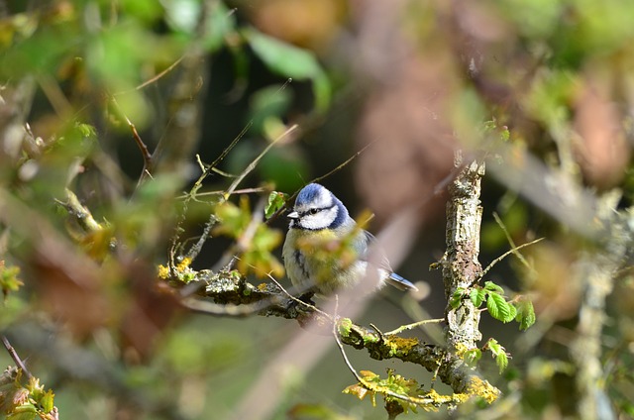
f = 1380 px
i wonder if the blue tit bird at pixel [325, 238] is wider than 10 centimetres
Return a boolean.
false

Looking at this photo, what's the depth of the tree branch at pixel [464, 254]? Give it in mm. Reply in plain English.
In this image, the depth of the tree branch at pixel [464, 254] is roughly 797 millimetres.

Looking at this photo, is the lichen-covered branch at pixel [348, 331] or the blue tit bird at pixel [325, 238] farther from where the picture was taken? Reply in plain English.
In this photo, of the lichen-covered branch at pixel [348, 331] and the blue tit bird at pixel [325, 238], the more distant one is the blue tit bird.

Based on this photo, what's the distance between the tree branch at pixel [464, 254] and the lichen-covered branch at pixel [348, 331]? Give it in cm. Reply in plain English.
From the tree branch at pixel [464, 254] to the lichen-covered branch at pixel [348, 331] it is 8.5 centimetres.

